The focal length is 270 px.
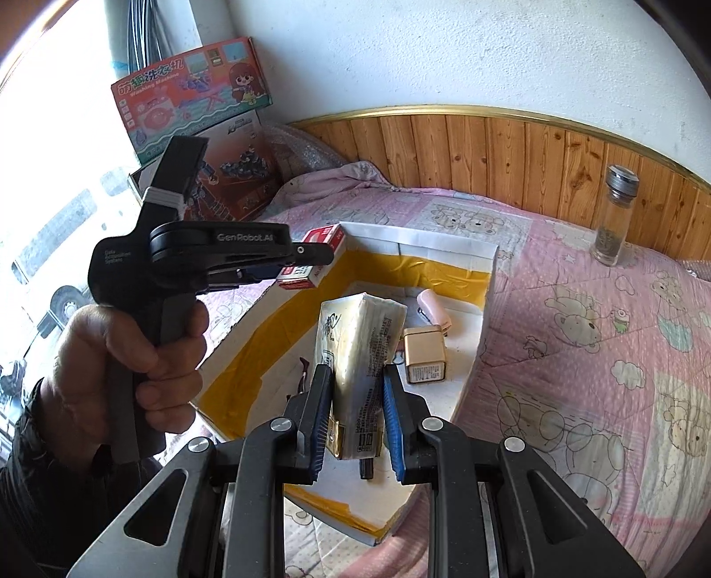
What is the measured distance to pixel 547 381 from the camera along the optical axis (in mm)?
260

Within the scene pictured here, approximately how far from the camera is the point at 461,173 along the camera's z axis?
0.57 metres

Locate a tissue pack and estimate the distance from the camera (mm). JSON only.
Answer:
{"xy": [360, 342], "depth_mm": 110}

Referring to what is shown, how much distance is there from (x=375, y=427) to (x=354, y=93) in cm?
75.0

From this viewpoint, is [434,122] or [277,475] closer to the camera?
[277,475]

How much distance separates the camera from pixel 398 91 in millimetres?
505

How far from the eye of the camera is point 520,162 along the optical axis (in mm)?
459

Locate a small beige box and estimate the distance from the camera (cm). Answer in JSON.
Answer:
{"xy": [425, 353], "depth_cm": 28.4}

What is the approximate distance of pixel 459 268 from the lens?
31.9cm

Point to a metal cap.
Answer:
[623, 181]

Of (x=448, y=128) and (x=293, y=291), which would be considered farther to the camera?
(x=448, y=128)

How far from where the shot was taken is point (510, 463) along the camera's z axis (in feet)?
0.18

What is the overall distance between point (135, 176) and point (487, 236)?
0.81 m

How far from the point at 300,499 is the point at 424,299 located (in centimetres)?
27.4

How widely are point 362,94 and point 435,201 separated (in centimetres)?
34.4

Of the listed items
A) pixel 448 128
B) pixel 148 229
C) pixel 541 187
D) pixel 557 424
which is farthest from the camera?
pixel 448 128

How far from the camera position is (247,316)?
0.909ft

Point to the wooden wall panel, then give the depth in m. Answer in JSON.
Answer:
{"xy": [493, 147], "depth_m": 0.476}

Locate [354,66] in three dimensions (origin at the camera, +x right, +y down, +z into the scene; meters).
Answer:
(-0.001, -0.589, 0.500)

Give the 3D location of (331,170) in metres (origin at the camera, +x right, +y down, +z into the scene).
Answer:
(-0.068, -0.366, 0.703)

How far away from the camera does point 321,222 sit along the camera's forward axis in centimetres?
64.8
